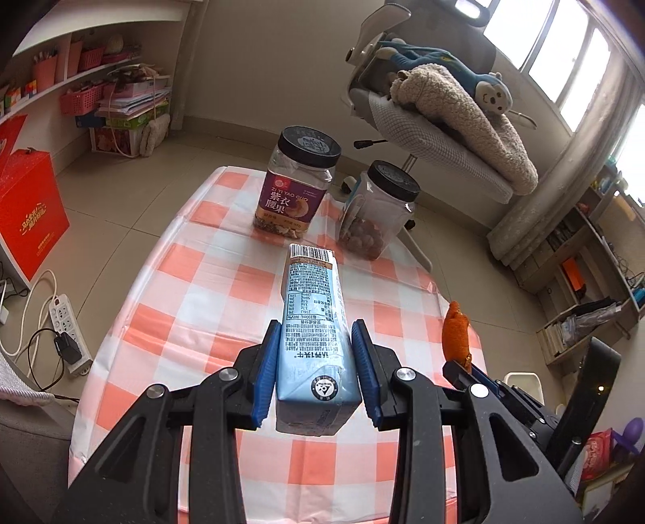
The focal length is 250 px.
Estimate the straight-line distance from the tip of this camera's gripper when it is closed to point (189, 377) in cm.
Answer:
20.2

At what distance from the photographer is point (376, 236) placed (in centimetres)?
43.3

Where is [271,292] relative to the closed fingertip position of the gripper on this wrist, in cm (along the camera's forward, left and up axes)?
(22.0, 6.6, -0.1)

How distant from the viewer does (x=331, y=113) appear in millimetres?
1045

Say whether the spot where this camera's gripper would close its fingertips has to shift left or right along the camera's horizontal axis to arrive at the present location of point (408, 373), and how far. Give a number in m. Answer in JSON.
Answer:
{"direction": "right", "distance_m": 0.032}

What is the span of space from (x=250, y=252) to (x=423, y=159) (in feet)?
1.254

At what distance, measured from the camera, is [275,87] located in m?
0.939

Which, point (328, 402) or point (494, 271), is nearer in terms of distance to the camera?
point (328, 402)

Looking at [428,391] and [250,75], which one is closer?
[428,391]

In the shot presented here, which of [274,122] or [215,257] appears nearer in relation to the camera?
[215,257]

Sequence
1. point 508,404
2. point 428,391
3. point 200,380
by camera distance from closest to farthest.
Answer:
1. point 428,391
2. point 508,404
3. point 200,380

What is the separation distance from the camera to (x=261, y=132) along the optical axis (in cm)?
112.1

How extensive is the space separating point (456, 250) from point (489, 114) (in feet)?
2.831

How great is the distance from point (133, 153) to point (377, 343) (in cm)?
119.9

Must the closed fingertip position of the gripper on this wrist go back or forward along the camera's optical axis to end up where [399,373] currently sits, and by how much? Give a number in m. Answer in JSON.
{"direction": "back", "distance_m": 0.055}

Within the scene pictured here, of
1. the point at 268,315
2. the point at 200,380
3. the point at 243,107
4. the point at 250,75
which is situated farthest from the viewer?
the point at 243,107

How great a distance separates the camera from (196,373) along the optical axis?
0.244 metres

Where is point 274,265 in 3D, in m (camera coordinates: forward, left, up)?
(0.383, 0.067, 0.003)

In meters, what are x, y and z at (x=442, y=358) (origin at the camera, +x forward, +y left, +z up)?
(0.377, -0.219, -0.160)

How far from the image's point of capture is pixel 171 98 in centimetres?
82.7

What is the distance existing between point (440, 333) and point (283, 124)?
1152 mm

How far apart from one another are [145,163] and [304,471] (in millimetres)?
1178

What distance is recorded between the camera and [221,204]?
427mm

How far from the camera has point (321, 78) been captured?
903mm

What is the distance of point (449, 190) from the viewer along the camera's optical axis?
1.291 metres

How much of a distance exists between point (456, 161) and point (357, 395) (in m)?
0.512

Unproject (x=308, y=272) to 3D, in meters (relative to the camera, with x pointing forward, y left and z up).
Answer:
(0.141, 0.005, -0.003)
